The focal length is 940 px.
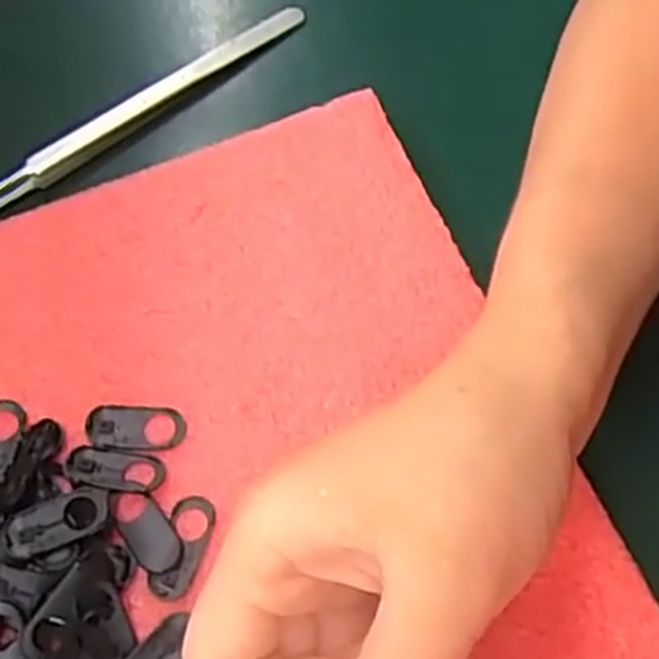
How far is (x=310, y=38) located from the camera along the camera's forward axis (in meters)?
0.384

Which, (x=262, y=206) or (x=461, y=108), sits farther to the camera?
(x=461, y=108)

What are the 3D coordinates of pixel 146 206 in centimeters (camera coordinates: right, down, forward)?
(-6.5, -4.4, 33.5)

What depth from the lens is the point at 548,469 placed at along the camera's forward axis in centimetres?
21.0

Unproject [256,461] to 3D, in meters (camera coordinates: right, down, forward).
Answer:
(-0.023, 0.041, 0.293)

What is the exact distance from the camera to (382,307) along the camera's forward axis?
0.314 metres

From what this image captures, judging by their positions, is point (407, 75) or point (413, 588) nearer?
point (413, 588)

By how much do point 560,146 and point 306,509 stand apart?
13.4 cm

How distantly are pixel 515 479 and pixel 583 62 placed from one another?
0.154 metres

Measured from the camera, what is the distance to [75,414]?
0.301 m

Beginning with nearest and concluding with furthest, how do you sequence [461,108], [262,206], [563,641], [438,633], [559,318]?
[438,633]
[559,318]
[563,641]
[262,206]
[461,108]

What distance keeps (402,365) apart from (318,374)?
2.7 centimetres

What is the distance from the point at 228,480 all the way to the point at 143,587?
1.61 inches

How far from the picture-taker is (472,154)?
375 mm

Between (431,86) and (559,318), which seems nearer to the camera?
(559,318)

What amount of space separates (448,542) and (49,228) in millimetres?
201

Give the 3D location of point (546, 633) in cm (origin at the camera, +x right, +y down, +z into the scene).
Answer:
(6.1, 8.6, 26.8)

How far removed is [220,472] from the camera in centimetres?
29.2

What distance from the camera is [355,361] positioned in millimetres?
306

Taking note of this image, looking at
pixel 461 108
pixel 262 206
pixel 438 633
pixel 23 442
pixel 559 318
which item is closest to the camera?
pixel 438 633

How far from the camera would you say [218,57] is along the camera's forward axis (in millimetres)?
372

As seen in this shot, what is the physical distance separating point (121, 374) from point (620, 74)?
0.182m

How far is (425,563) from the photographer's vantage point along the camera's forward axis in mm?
198
